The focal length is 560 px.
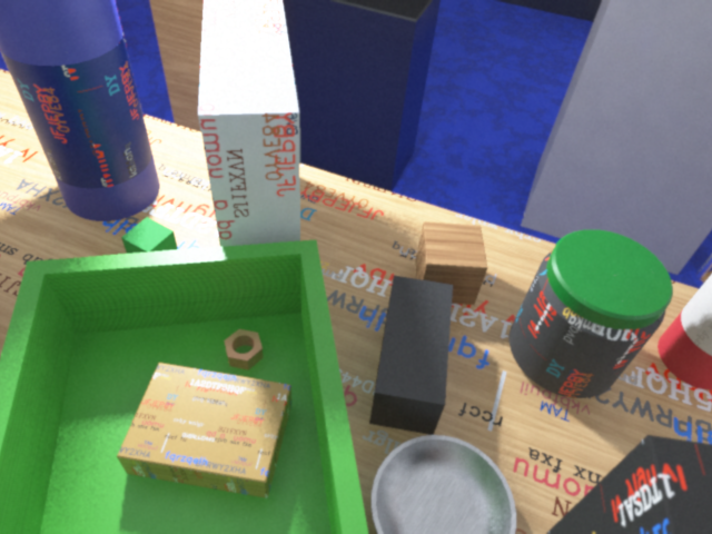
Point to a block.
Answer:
(414, 356)

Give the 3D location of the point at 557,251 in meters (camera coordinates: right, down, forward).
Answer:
(0.141, -0.010, 0.389)

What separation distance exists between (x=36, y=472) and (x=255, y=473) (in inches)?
5.21

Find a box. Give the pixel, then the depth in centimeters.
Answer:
[208, 431], 36.2 centimeters

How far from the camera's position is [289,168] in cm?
38.2

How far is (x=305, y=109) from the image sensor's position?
5.271 feet

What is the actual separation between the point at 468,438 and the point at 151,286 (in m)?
0.255

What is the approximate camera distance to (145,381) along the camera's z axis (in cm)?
41.4

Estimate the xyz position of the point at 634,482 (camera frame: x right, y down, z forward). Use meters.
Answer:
(0.095, 0.074, 0.191)

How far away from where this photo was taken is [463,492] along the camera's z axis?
0.374 metres

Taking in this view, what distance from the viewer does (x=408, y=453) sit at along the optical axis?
1.246ft

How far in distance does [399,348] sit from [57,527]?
24.2cm

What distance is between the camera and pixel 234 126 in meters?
0.351

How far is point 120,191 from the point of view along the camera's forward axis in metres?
0.505

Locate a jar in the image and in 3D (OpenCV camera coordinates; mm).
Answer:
(589, 313), at (151, 30, 363)

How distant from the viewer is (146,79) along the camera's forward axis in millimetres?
2037

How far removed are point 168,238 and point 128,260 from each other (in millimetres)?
85

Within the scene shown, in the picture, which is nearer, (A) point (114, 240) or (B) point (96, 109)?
(B) point (96, 109)

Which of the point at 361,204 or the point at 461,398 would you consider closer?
the point at 461,398

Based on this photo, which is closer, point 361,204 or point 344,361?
point 344,361
